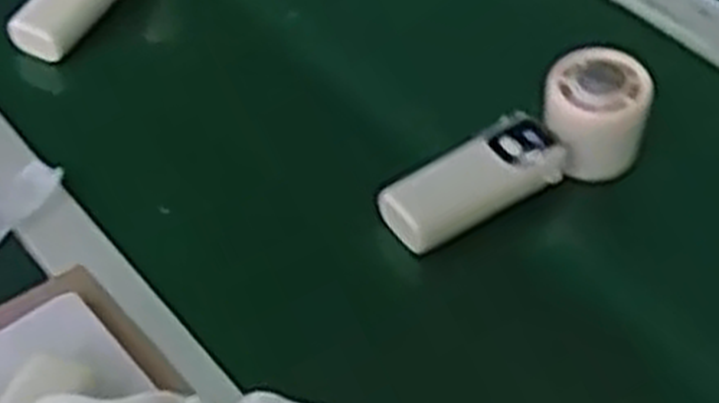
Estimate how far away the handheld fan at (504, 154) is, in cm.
63.1
